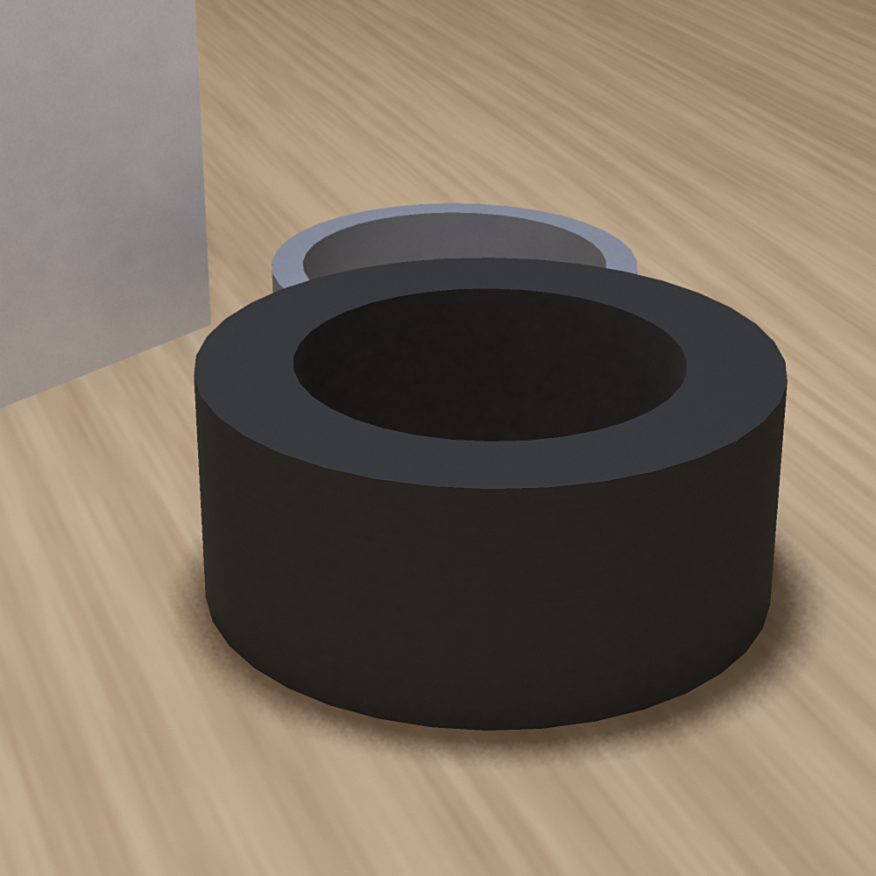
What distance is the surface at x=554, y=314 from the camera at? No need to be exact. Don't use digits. seventeen inches
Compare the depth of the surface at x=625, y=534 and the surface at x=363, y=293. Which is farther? the surface at x=363, y=293
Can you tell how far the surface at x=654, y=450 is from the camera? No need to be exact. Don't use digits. fourteen inches
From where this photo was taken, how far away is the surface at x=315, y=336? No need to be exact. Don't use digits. sixteen inches
